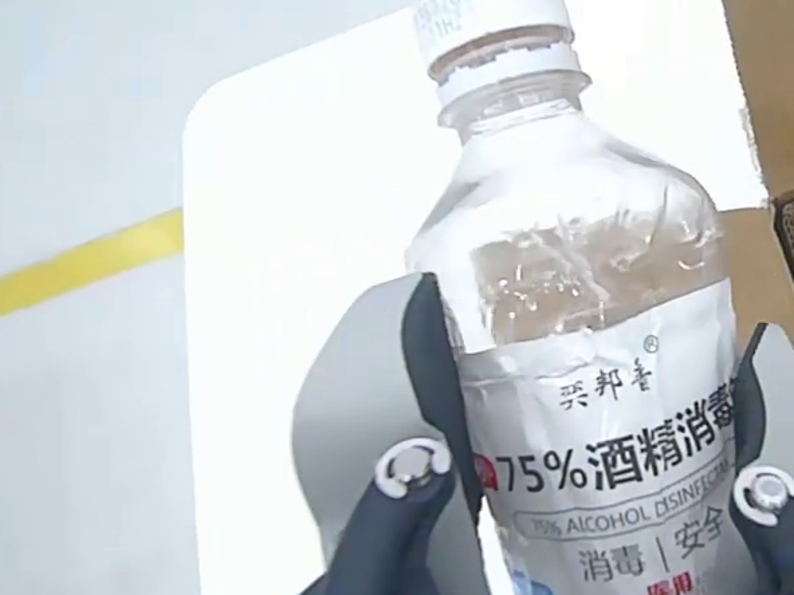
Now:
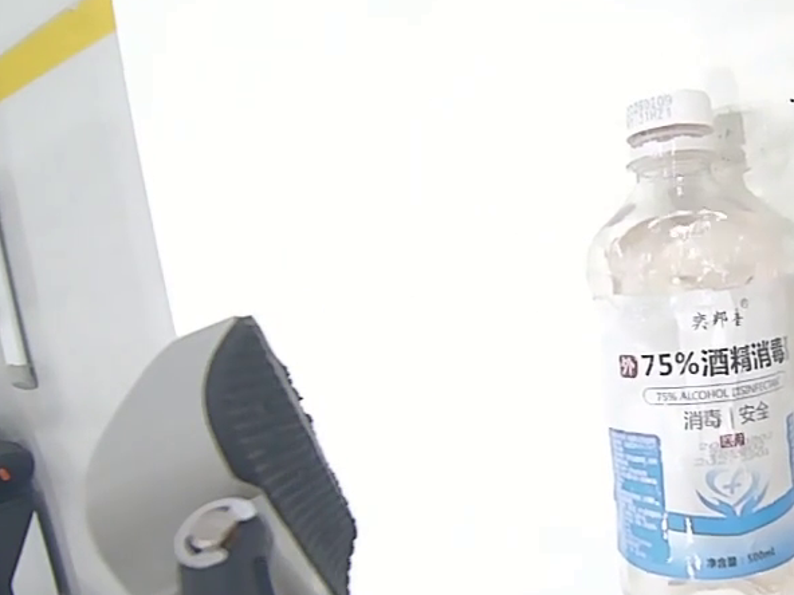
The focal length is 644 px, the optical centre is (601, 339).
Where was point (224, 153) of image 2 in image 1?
[265, 462]
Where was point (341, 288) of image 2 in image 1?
hidden
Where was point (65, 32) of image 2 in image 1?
[33, 283]
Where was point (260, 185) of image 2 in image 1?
[292, 486]
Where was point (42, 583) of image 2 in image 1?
out of view
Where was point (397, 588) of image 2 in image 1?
out of view
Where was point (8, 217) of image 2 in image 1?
out of view
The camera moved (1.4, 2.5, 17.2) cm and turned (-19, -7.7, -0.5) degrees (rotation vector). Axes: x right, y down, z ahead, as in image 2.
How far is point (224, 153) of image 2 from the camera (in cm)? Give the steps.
Same point in image 1: (265, 462)
Lens distortion: too large to triangulate
Depth by eye ≈ 33.0 cm
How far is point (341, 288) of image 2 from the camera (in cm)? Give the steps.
Same point in image 1: hidden, so can't triangulate
Depth by eye ≈ 31.4 cm
